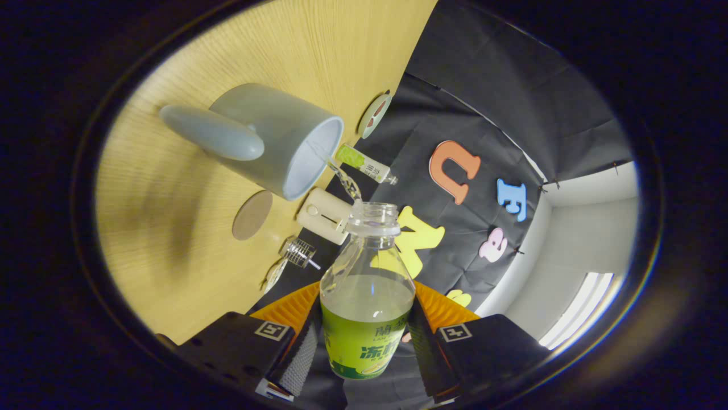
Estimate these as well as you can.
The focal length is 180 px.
1. What's the camera depth reading for the juice bottle at 367,302? No need to be exact. Tell me briefly.
Around 89 millimeters.
2. The juice bottle at 367,302 from the spot at 324,215, distance? No need to be exact. Tell me briefly.
Straight line: 433 millimeters.
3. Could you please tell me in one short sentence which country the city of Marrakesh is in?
Marrakesh is in Morocco.
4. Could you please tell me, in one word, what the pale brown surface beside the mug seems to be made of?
Wood
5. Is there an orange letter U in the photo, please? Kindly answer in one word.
Yes
6. Give me the depth of the spot at 324,215. No need to be exact. Tell me briefly.
Close to 502 millimeters.
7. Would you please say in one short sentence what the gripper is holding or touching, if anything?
The gripper is holding a clear bottle with a green label.
